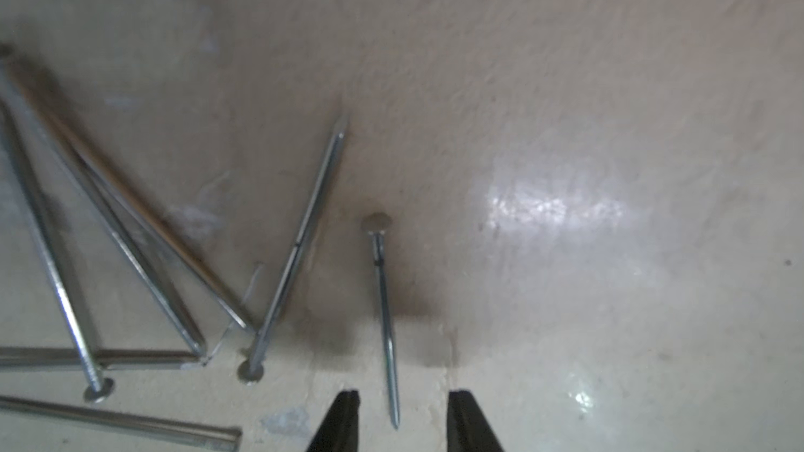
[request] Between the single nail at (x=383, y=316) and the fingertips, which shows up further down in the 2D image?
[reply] In the 2D image, the fingertips appear further down.
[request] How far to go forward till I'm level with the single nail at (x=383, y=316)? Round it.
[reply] The single nail at (x=383, y=316) is 1 cm ahead.
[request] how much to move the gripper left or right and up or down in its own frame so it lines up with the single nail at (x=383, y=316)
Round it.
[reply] Shift 1 cm left and 2 cm up.
